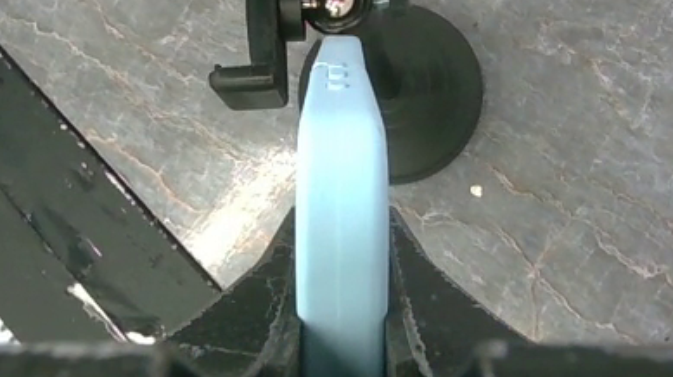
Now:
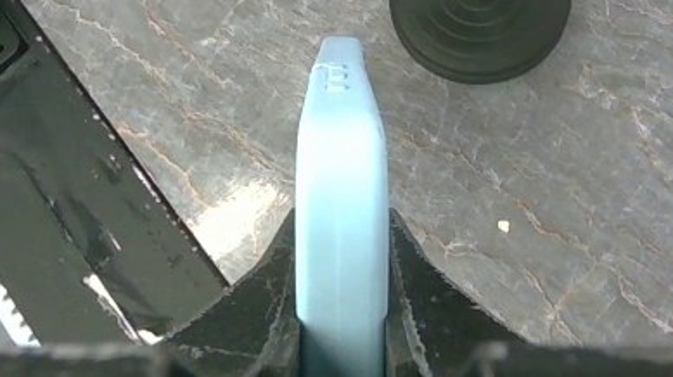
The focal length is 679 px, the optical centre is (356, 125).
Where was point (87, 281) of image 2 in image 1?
[71, 290]
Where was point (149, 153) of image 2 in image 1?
[120, 156]
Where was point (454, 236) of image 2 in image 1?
[428, 206]
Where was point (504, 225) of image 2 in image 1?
[477, 190]
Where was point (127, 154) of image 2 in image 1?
[98, 161]
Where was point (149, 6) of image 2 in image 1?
[105, 10]
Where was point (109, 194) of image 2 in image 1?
[84, 202]
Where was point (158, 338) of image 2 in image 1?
[149, 338]
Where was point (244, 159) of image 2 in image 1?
[214, 153]
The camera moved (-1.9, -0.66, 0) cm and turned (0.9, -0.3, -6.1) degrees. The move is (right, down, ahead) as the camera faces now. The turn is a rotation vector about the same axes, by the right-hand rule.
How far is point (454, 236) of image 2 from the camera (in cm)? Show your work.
Match in image 1: (428, 206)
Lens distortion: small
With the camera's turn undone = (428, 206) rotated by (-0.9, 0.3, 6.1) degrees = (422, 224)
Disparity in x = 422 − 454 = -32 px
Pixels from centre = 422 − 356 = 66 px
Depth = (focal length × move right − pixels from centre × move ahead) ÷ disparity = (679 × (-1.9) − 66 × 0) ÷ (-32) = (-1290.1 − 0) ÷ (-32) = -1290.1 ÷ (-32) = 40.3 cm
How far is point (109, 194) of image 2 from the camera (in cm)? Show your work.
Match in image 1: (84, 202)
Lens distortion: small
With the camera's turn undone = (84, 202) rotated by (-0.9, 0.3, 6.1) degrees = (80, 183)
Disparity in x = 80 − 109 = -29 px
Pixels from centre = 80 − 356 = -276 px
Depth = (focal length × move right − pixels from centre × move ahead) ÷ disparity = (679 × (-1.9) − (-276) × 0) ÷ (-29) = (-1290.1 − 0) ÷ (-29) = -1290.1 ÷ (-29) = 44.5 cm
